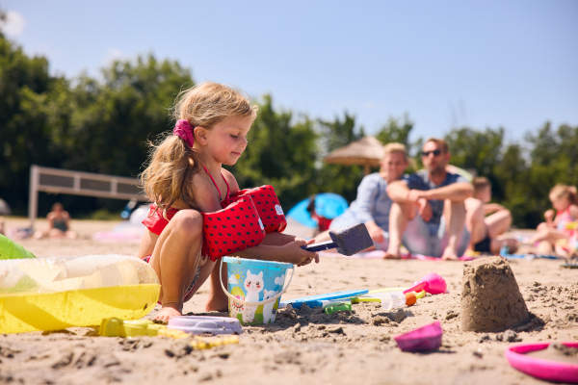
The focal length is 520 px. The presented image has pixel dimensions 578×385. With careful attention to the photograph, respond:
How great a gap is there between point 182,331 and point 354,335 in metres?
0.74

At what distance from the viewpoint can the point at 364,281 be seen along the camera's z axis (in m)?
4.17

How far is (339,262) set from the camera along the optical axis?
5.84 m

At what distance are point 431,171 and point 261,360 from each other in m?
4.90

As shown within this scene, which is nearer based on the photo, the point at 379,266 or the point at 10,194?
the point at 379,266

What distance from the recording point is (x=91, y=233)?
12.2 metres

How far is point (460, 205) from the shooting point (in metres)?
6.11

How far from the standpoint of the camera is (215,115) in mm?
2828

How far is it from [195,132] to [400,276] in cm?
241

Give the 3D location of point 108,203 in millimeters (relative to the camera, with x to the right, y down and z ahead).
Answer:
(-8875, 544, 25453)

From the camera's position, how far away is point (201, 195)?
271 cm

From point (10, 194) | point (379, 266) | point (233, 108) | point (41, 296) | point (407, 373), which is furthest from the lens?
point (10, 194)

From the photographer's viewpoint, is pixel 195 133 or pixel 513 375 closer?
pixel 513 375

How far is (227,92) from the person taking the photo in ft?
9.48

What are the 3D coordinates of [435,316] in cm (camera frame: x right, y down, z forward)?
(76, 64, 269)

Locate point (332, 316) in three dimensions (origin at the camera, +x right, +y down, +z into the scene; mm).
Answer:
(230, 649, 2717)

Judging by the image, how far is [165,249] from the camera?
2.59 m

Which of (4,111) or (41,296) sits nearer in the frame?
(41,296)

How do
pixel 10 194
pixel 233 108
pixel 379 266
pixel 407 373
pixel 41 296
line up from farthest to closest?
pixel 10 194 > pixel 379 266 > pixel 233 108 > pixel 41 296 > pixel 407 373

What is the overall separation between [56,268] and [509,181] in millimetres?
22863

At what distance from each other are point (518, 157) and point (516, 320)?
2726 cm

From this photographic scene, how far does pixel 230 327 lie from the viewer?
7.30 feet

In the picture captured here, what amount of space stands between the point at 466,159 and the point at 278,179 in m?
9.62
